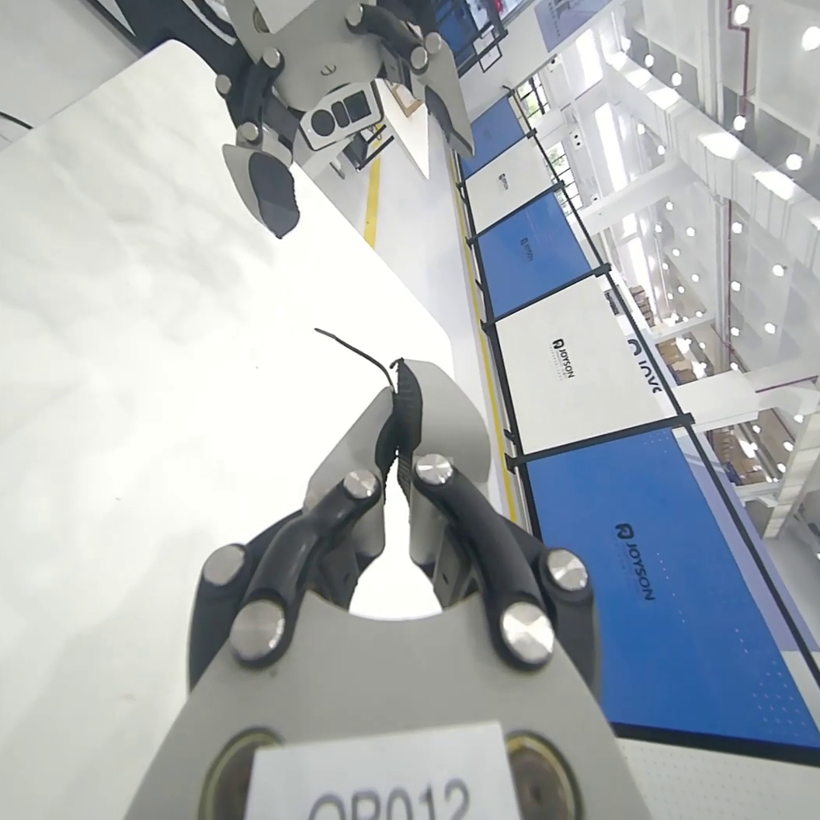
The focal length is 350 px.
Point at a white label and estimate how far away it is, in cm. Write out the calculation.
Location: (451, 773)
Endpoints: (252, 771), (509, 771)
Apparent span = 509 - 252 = 257 px
Physical span ~ 3.2 cm
Depth = focal length * physical span / apparent span = 350 * 3.2 / 257 = 4.4 cm
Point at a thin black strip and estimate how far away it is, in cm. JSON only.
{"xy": [682, 419], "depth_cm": 178.3}
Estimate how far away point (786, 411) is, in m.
3.916
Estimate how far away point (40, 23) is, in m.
0.918
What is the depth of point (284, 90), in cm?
17.7
